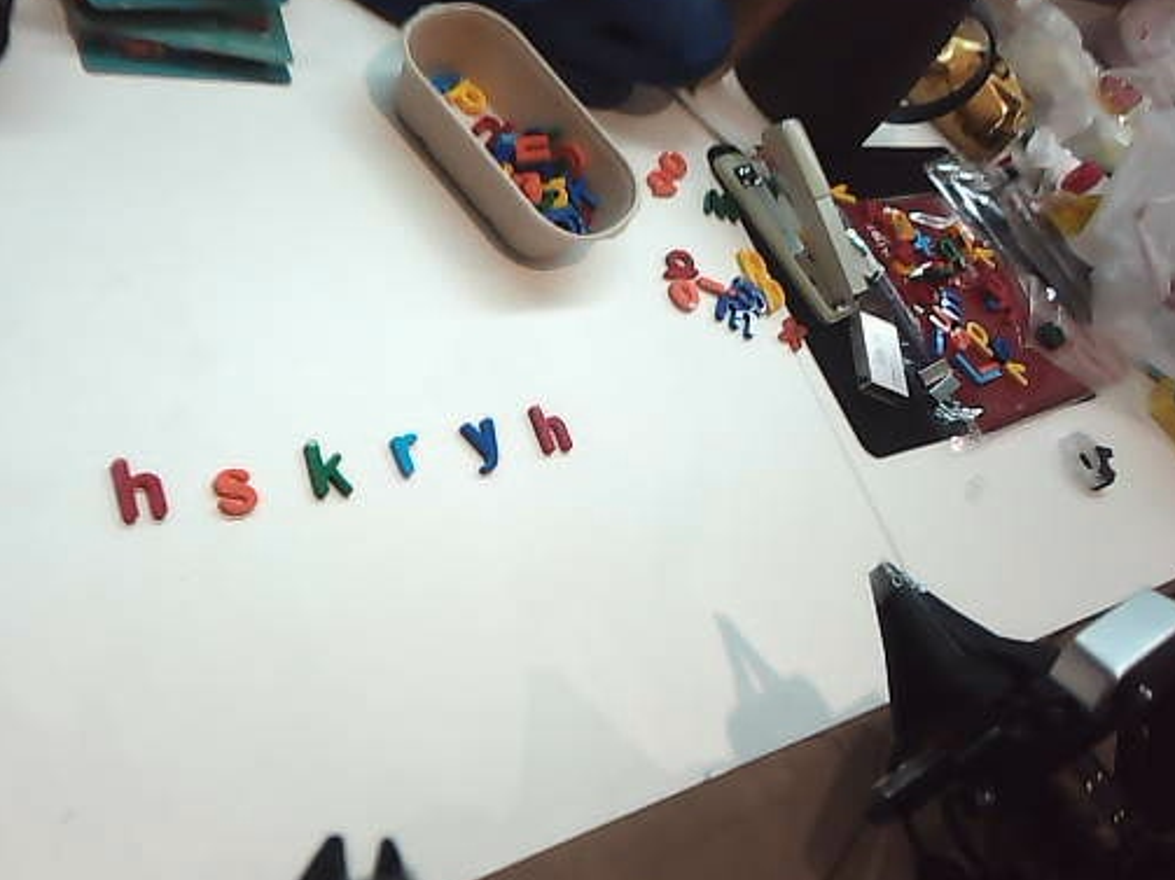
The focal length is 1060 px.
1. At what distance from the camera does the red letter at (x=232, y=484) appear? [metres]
0.521 metres.
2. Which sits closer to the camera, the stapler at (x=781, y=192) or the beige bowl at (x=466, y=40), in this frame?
The beige bowl.
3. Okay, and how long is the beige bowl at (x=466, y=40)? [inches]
7.3 inches.
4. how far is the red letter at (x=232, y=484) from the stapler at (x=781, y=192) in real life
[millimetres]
537 millimetres.
